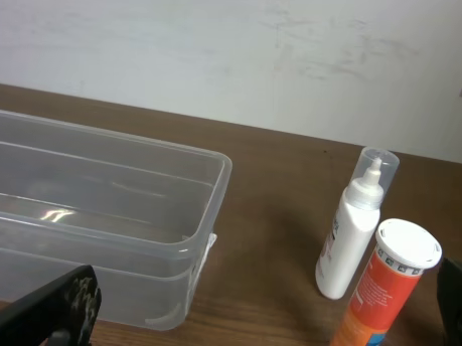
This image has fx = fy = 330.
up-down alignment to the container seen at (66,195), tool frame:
down by 11 centimetres
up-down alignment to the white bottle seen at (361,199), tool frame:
down by 6 centimetres
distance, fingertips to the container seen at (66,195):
33 centimetres
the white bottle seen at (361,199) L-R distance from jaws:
right by 9 centimetres
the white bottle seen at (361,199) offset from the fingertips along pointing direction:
16 centimetres
